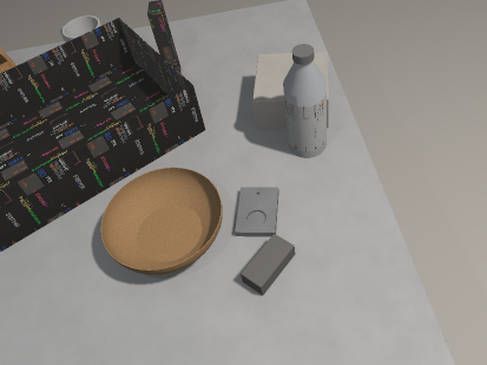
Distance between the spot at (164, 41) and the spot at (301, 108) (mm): 325
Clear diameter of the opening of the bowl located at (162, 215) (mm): 171
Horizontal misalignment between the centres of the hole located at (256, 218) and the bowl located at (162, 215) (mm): 131
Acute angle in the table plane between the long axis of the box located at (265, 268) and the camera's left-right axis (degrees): 51
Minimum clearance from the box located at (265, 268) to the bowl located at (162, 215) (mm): 56
